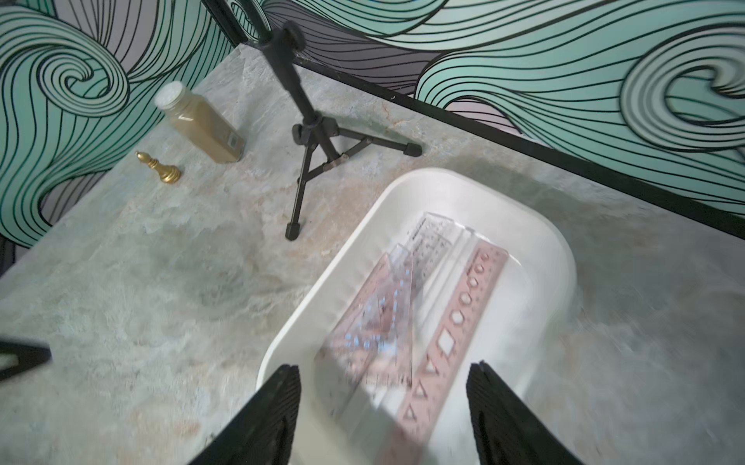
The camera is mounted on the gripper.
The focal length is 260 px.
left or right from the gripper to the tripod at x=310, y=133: left
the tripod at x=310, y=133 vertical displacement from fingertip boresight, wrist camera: up 4.8 cm
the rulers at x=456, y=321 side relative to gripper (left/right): right
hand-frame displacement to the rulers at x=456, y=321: right 7.2 cm, down 9.7 cm and forward 12.5 cm
